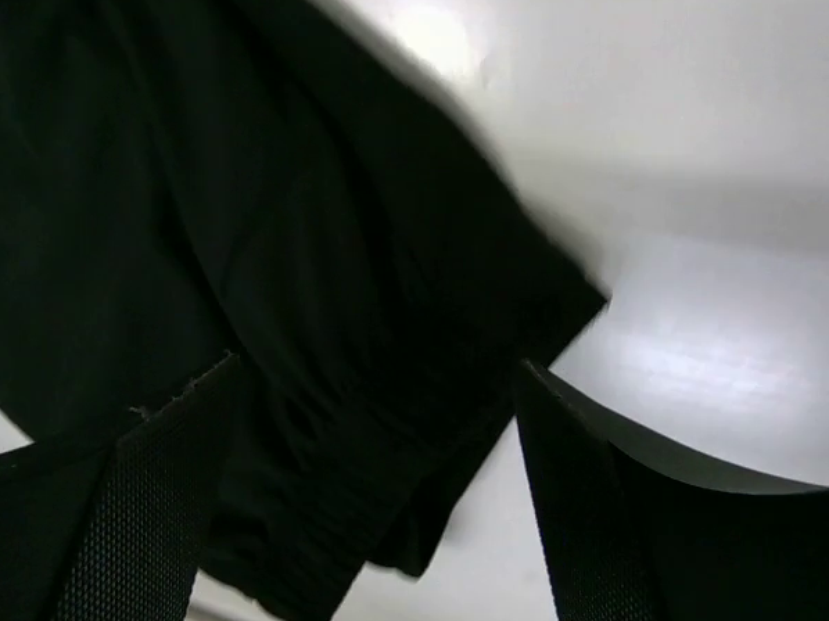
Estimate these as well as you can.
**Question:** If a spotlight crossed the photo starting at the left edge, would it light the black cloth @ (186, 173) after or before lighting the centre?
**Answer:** before

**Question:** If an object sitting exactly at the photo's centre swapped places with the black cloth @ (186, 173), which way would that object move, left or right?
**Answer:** left

